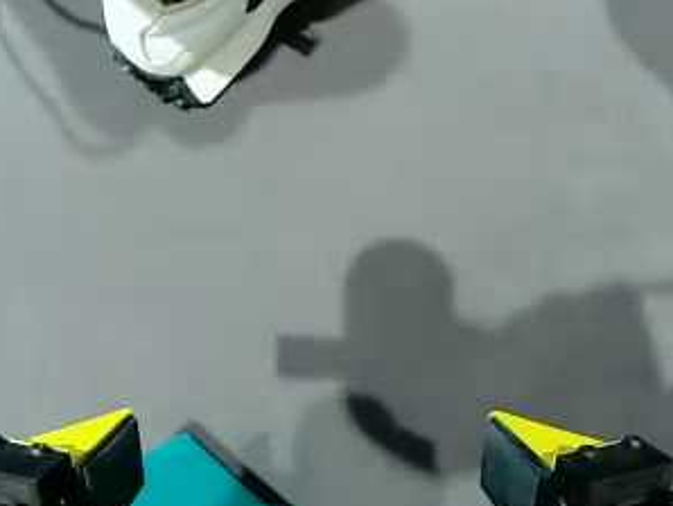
How far does point (x=385, y=150) lie from the point of view of this shot?
Options: 21.3 cm | 33.2 cm
-> 33.2 cm
What's the depth to point (x=19, y=400)?
Options: 31.9 cm | 16.6 cm
-> 31.9 cm
What's the z-distance of point (x=319, y=502) from the camera?
Options: 29.7 cm | 63.3 cm | 6.6 cm | 14.0 cm
-> 29.7 cm
What's the range from the camera to point (x=213, y=168)?
Options: 15.8 cm | 33.7 cm
-> 33.7 cm
Can you tell how far point (x=281, y=303) is from the camera?
Options: 32.0 cm | 45.2 cm
-> 32.0 cm
